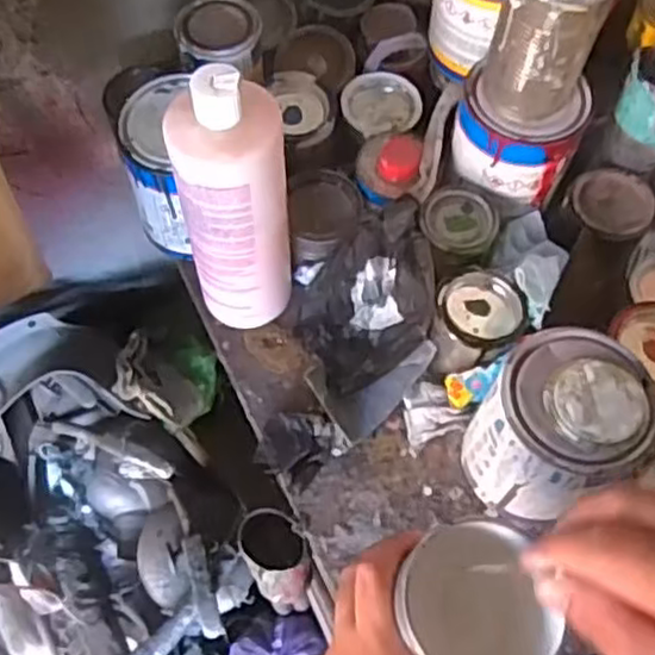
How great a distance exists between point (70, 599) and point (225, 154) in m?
0.765

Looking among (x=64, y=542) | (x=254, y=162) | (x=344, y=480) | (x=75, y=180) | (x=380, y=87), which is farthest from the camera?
(x=64, y=542)

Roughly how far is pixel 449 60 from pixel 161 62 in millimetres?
291

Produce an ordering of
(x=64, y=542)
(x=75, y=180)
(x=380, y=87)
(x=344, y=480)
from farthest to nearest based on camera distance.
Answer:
(x=64, y=542)
(x=75, y=180)
(x=380, y=87)
(x=344, y=480)

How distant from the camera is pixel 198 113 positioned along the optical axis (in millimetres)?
497

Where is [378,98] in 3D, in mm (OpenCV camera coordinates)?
(46, -213, 734)

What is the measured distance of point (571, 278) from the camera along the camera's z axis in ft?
2.331

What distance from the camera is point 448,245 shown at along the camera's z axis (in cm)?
66.0

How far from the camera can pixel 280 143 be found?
0.528 meters

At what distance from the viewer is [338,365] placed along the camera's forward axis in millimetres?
664

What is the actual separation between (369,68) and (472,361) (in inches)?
11.59

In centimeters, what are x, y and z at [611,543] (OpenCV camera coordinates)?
(10.5, 8.0, 29.7)

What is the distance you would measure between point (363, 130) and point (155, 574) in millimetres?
586

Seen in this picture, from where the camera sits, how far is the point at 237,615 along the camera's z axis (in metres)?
1.265

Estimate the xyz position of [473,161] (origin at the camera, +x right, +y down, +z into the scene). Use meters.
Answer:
(0.123, -0.141, 0.677)

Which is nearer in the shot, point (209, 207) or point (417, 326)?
point (209, 207)

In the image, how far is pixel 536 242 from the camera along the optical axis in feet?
2.279

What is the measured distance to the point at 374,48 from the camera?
727mm

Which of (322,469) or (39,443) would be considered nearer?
(322,469)

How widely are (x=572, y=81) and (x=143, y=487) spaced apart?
748 millimetres

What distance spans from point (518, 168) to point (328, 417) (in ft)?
0.843

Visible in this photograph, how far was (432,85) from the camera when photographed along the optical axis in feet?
2.382

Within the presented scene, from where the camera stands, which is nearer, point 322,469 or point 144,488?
point 322,469
